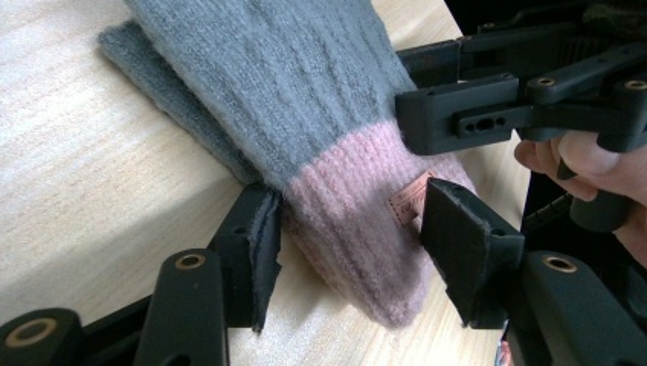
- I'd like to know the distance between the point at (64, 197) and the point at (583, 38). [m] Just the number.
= 0.191
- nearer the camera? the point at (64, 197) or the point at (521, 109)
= point at (64, 197)
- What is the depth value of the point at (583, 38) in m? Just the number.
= 0.138
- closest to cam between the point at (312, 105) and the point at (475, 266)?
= point at (475, 266)
